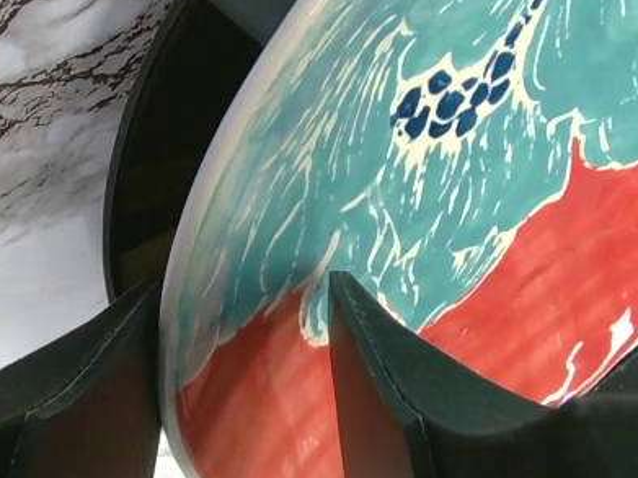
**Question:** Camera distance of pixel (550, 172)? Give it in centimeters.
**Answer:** 18.9 cm

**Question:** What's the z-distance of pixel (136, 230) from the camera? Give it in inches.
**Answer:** 6.1 in

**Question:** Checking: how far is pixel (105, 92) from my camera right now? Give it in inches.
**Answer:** 5.5 in

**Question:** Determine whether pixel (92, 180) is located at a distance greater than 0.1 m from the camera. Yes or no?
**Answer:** Yes

